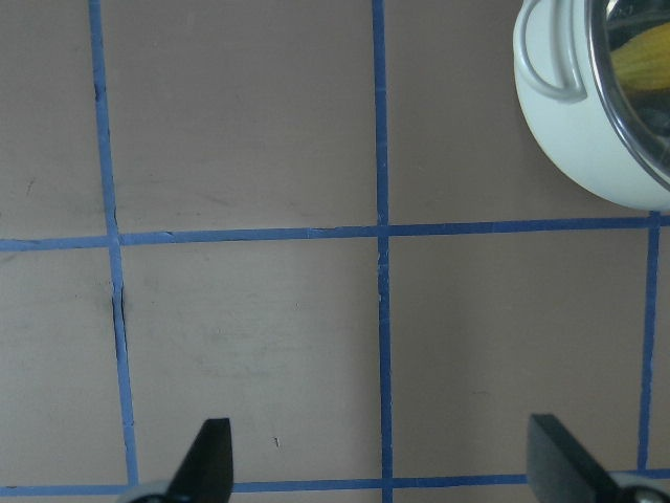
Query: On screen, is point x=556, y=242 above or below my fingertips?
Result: Above
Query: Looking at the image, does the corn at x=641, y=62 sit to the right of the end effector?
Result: Yep
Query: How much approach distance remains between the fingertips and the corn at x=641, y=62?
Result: 7.3 in
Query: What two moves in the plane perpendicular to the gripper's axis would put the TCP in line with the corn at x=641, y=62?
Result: 7.6 in right; 6.6 in up
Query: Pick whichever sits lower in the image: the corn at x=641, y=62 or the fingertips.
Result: The fingertips
